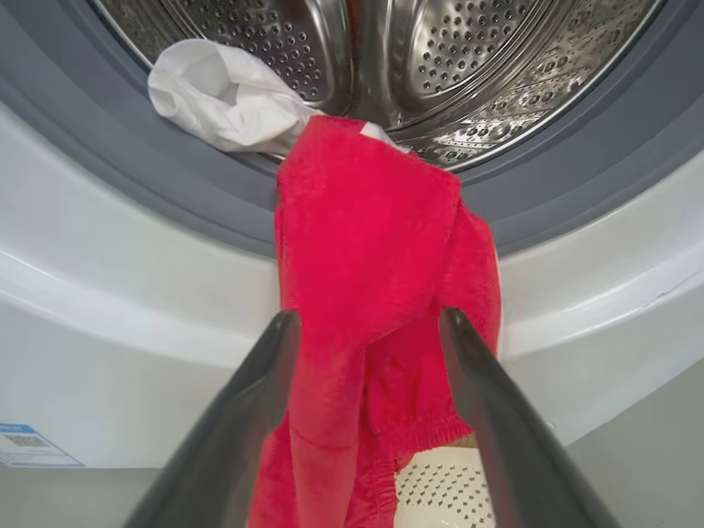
Which is more close to camera, the steel drum @ (468, 65) or the spot at pixel (229, 283)? The spot at pixel (229, 283).
Not the pixel distance, the real one: how far is the spot at pixel (229, 316) from the spot at pixel (646, 299)? Roughly 26.6 centimetres.
How far from the camera would you say the spot at pixel (660, 373) is? Roughly 23.2 centimetres.
Which of the spot at pixel (229, 316) or the spot at pixel (462, 298) is the shorter distance from the camera? The spot at pixel (462, 298).
Calculate the distance from the spot at pixel (251, 216) to the steel drum @ (468, 65). Roughly 39.5 centimetres.
